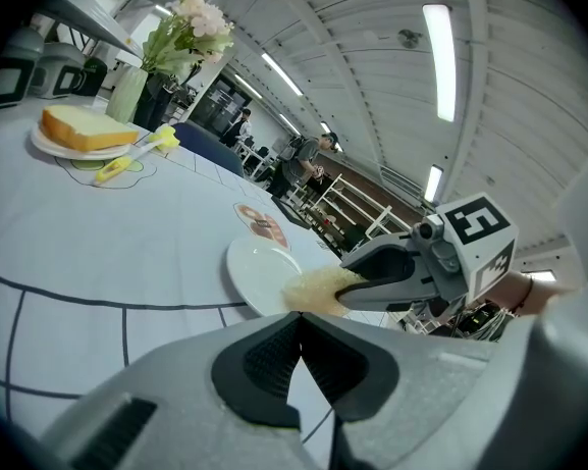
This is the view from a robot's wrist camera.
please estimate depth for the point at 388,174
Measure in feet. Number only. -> 11.7
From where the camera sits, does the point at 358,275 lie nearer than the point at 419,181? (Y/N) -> Y
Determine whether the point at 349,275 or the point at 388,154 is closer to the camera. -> point at 349,275
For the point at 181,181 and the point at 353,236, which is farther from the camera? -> point at 353,236
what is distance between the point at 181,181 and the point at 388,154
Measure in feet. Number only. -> 13.9
